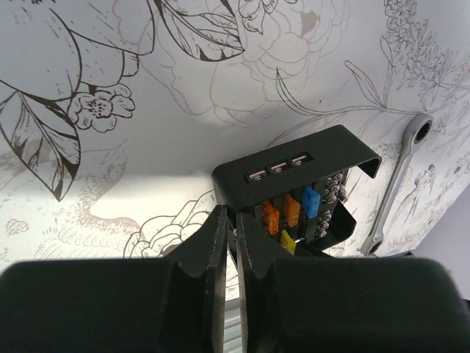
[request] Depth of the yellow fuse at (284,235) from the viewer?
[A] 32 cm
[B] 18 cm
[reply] B
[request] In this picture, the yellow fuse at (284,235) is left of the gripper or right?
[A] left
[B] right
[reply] B
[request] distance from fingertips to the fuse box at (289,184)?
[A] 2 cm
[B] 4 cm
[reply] B
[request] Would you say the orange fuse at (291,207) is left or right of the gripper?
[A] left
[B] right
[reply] B
